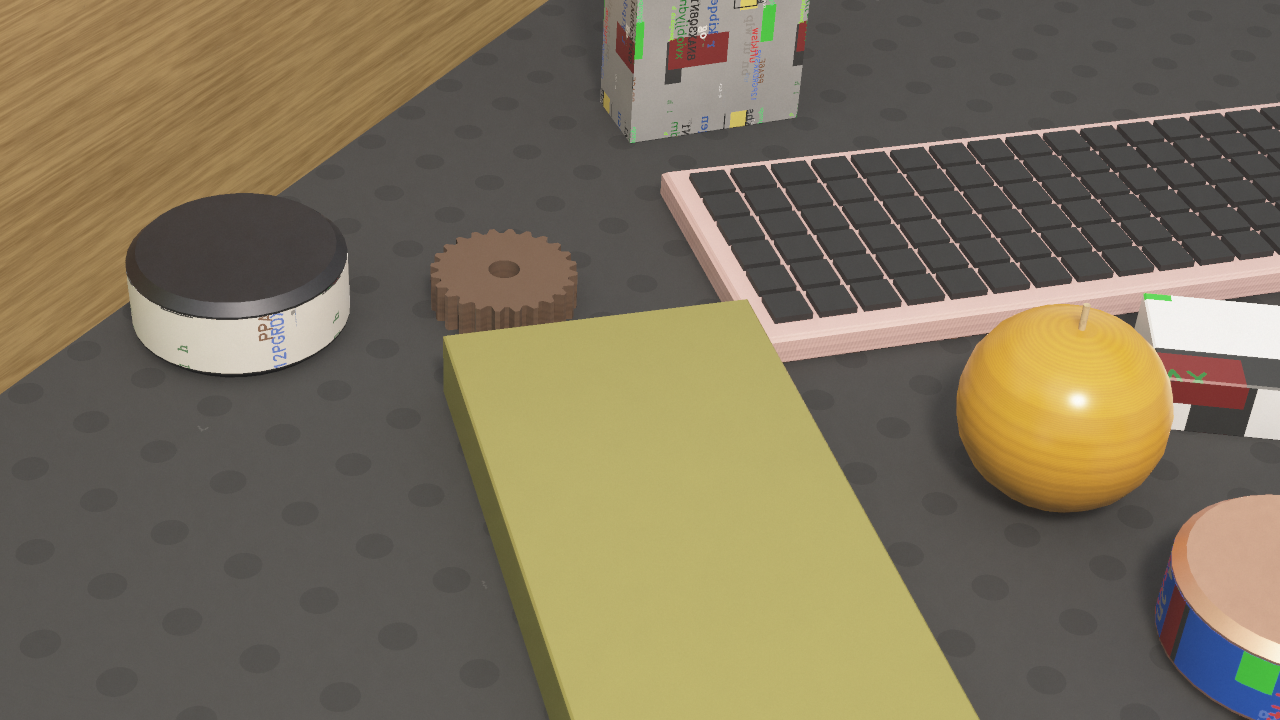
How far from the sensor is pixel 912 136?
927mm

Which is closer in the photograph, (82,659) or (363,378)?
(82,659)

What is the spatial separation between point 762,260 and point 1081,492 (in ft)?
0.60

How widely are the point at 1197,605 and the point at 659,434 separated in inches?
7.51

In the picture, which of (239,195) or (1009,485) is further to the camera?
(239,195)

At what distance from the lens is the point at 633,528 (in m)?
0.65

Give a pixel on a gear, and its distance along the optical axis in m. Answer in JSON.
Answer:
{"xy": [502, 282], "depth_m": 0.784}

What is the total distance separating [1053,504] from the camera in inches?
27.16

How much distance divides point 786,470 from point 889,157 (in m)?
0.25

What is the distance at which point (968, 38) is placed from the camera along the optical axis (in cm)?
101.0

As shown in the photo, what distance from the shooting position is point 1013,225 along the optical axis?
32.93 inches

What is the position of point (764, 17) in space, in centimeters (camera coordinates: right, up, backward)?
(5.7, 15.6, -89.4)

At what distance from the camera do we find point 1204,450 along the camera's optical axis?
74.7 centimetres

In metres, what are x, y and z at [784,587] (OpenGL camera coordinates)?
(0.047, -0.074, -0.634)

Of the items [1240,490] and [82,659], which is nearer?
[82,659]

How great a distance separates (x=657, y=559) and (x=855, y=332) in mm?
174

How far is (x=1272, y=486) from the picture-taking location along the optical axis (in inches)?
28.80

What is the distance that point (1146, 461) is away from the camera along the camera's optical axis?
683 mm
